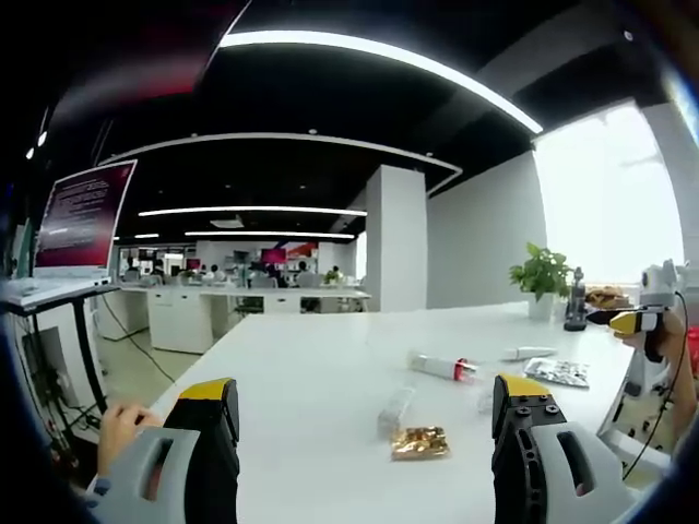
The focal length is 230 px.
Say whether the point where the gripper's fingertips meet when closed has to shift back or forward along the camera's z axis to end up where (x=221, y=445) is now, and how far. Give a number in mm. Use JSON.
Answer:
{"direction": "back", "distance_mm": 71}

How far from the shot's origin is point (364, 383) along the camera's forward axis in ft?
1.280

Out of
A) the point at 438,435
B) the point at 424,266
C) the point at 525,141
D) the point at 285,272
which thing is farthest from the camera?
the point at 285,272

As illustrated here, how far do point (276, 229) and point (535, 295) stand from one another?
17.833 ft

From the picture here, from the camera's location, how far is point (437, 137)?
7.928 ft

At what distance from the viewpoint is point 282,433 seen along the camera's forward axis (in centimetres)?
22.4

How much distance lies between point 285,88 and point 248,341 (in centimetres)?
234.0

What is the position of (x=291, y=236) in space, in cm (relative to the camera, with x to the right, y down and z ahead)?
(-167.7, -92.8, 535.1)

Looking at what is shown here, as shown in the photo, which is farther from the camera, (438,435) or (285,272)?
(285,272)

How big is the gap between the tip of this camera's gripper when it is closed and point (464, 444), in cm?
20.5

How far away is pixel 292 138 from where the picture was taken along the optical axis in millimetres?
2372

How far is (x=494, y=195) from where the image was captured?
266.6 cm

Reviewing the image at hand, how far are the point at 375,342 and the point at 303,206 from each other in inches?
186.07

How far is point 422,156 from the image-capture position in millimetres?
2833

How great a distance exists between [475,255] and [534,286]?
2.435 metres

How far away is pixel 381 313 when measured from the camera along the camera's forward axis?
119.9cm

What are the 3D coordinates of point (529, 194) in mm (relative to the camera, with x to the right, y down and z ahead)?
(1989, -945, 2080)

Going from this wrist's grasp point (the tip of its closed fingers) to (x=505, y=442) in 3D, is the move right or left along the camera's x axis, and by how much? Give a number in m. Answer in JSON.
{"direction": "right", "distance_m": 0.055}

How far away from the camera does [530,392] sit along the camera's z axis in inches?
2.84

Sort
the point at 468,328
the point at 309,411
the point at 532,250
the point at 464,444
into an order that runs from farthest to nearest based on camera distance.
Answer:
the point at 532,250, the point at 468,328, the point at 309,411, the point at 464,444

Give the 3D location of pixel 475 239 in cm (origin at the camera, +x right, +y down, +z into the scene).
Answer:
(169.5, -52.0, 309.2)

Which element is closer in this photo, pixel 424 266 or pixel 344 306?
pixel 424 266

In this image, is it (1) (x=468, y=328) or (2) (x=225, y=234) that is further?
(2) (x=225, y=234)

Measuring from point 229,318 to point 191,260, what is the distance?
312.1 cm

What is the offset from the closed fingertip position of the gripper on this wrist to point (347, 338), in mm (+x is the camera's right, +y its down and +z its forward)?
(-38, 151, 585)

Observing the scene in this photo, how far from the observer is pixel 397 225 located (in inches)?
120.80

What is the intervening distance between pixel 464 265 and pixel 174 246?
672.7 centimetres
